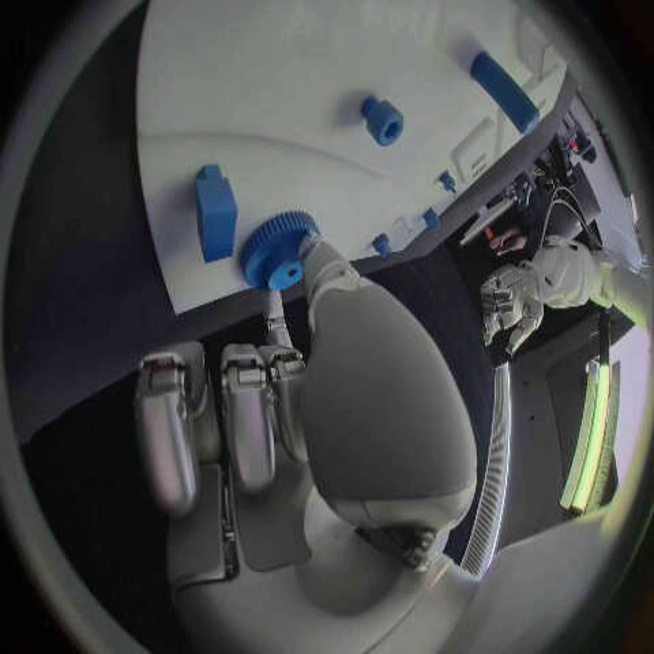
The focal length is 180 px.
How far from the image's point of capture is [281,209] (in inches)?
3.90

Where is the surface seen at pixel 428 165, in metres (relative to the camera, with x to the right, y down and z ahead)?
(0.096, -0.117, 0.125)

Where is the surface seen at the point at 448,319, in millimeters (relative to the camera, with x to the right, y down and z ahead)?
(1045, -51, 1305)

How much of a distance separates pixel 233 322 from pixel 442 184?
11.61 inches

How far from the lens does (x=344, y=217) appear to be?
14.4 cm

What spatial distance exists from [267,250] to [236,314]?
0.116 metres

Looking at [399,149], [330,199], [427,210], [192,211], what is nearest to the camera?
[192,211]

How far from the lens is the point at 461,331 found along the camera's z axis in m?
1.405

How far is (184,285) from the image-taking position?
0.333ft

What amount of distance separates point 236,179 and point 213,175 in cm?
1.5

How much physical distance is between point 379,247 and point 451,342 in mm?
1354

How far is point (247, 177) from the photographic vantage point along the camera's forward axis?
0.068m

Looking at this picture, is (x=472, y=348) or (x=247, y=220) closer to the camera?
(x=247, y=220)

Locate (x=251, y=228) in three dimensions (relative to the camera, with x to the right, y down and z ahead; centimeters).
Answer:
(-4.2, -4.7, 9.8)

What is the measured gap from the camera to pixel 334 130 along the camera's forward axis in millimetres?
58

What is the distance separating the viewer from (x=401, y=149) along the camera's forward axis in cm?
8.8

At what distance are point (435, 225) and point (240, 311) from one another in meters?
0.287

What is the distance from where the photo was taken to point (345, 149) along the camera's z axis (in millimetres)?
70

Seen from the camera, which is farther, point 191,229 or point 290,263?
point 290,263

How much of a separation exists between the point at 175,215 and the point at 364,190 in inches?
4.83

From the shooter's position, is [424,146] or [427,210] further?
[427,210]

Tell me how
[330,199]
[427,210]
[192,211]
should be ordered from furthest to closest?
[427,210] > [330,199] > [192,211]

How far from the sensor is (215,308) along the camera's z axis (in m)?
0.163
